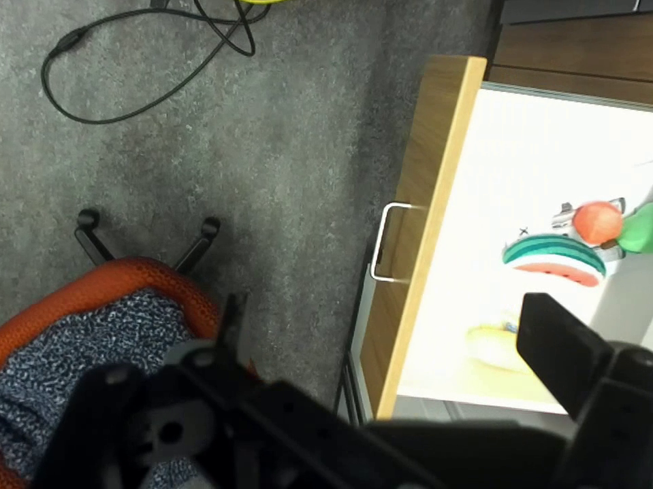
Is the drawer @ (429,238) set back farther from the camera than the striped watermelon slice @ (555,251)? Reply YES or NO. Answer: NO
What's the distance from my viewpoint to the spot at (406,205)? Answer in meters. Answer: 0.611
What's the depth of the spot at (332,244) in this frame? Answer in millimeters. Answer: 1514
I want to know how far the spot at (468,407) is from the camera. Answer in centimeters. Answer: 86.9
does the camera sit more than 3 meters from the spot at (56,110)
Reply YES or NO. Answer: NO
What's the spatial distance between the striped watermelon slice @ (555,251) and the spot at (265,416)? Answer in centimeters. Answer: 65.1
